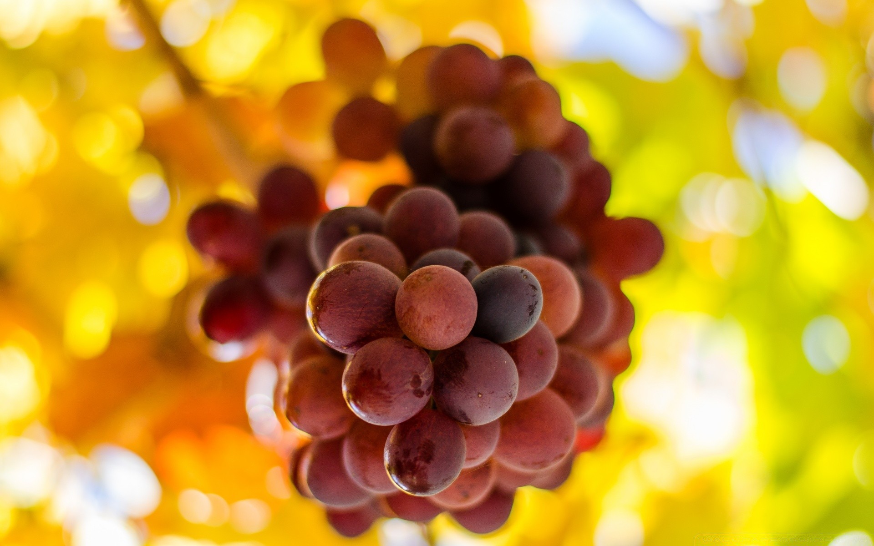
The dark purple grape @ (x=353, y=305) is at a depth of 12.5 cm.
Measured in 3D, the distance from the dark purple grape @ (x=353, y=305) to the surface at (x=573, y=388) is 6.4 cm.
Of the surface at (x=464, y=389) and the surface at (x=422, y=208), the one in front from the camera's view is the surface at (x=464, y=389).
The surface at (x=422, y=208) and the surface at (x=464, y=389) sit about 4.4 cm from each other.
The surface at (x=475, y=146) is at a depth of 16.5 cm.
